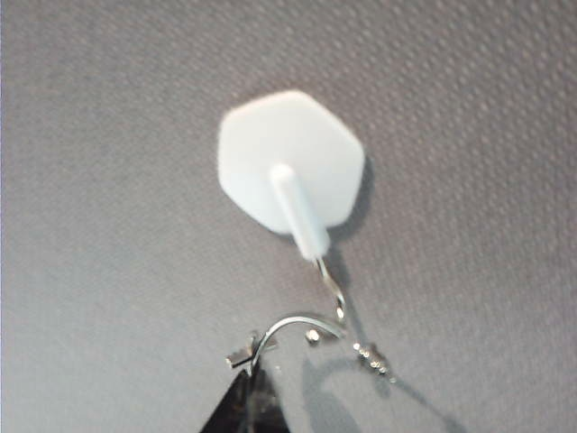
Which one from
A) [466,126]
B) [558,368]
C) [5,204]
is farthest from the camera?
[5,204]

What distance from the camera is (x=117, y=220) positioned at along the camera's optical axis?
0.114 meters

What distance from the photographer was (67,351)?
15.8 cm

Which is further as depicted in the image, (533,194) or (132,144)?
(132,144)

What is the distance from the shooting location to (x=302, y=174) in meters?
0.086

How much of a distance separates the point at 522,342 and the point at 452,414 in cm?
3.4

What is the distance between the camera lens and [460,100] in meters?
0.073

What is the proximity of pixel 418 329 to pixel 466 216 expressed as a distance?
3.5 centimetres

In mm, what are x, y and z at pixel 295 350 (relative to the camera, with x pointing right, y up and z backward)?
(0, -40, -122)

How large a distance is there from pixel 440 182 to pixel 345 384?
0.072 metres

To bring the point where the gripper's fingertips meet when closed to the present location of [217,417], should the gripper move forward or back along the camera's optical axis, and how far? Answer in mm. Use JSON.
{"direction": "back", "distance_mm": 18}

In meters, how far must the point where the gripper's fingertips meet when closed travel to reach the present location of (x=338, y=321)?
0.027

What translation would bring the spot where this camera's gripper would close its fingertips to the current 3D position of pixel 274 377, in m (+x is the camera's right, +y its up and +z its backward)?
(0.003, -0.015, -0.036)

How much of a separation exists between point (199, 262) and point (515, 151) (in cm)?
8.1

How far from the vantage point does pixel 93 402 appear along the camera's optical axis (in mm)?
175

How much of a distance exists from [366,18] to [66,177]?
0.087 m

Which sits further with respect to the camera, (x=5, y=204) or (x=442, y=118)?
(x=5, y=204)

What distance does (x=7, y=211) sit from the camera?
0.124 m

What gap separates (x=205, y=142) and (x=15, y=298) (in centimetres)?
10.8

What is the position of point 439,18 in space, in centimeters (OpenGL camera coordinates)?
(2.4, 3.2, -6.7)

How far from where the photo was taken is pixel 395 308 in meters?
0.102

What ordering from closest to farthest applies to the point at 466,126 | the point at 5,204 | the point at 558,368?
the point at 466,126 < the point at 558,368 < the point at 5,204

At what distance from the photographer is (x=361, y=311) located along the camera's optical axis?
106 mm

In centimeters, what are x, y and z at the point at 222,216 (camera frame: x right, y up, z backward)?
(-1.8, 0.0, -10.3)

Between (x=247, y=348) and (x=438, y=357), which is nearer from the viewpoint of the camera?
(x=438, y=357)

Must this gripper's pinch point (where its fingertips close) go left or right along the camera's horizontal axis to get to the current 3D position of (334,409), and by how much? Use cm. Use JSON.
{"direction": "right", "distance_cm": 2.2}

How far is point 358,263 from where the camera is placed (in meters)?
0.098
